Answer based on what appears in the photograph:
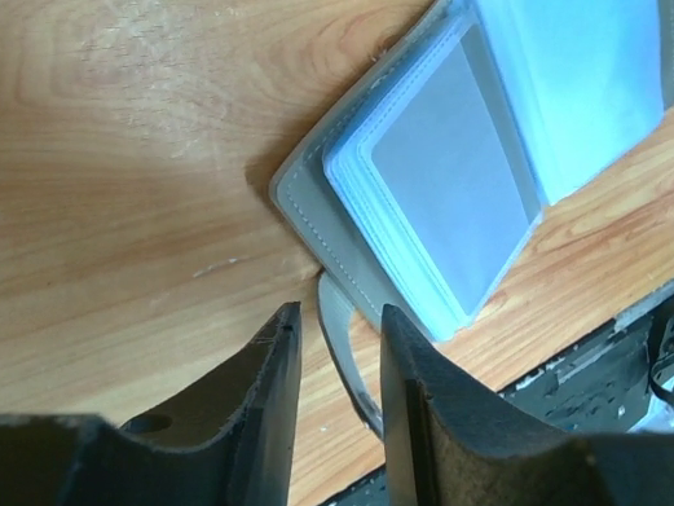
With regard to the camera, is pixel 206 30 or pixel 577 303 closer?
pixel 206 30

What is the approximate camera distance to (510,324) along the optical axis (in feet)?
0.831

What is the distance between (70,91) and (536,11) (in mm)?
130

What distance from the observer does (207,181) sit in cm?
14.0

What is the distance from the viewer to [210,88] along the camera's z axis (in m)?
0.131

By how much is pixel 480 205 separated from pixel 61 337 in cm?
12.9

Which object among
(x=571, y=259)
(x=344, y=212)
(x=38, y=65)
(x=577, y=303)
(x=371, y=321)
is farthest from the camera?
(x=577, y=303)

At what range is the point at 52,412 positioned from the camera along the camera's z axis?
139 millimetres

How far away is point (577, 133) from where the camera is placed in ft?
0.644

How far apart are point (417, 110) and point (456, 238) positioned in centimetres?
4.6

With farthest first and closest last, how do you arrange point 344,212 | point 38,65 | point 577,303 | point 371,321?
point 577,303, point 371,321, point 344,212, point 38,65

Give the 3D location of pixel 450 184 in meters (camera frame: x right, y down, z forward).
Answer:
(0.035, -0.021, 0.171)

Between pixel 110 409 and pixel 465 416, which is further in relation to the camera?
pixel 110 409

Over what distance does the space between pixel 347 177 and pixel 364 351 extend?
3.12 inches

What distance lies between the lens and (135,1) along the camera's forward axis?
0.378 ft

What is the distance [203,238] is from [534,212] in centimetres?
12.6

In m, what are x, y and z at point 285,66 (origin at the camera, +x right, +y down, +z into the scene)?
(-0.013, -0.047, 0.140)

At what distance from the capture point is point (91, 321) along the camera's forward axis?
0.136 metres

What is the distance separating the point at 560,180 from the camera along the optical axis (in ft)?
0.680

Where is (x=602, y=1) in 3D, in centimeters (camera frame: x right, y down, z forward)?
(8.5, -8.0, 17.5)

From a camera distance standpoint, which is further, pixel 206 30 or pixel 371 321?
pixel 371 321

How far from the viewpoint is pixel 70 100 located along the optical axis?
4.53 inches

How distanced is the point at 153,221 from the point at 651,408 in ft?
1.321
